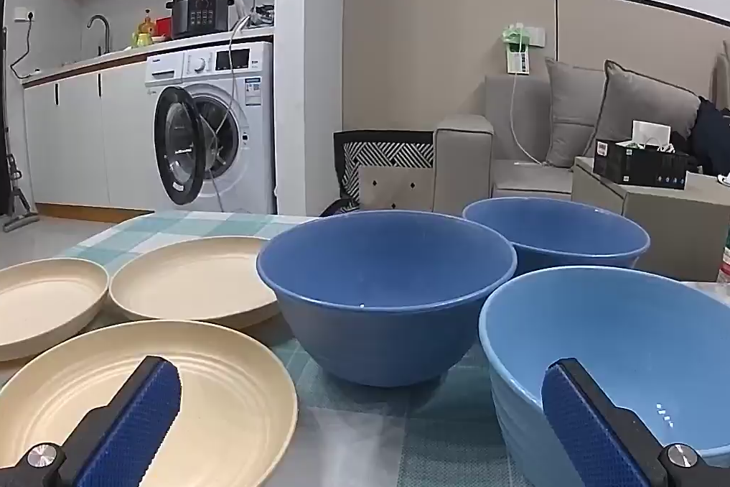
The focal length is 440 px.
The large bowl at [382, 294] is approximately 10.7 cm in width.
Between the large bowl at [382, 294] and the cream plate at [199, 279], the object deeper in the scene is the cream plate.
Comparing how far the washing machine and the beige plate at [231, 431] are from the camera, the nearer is the beige plate.
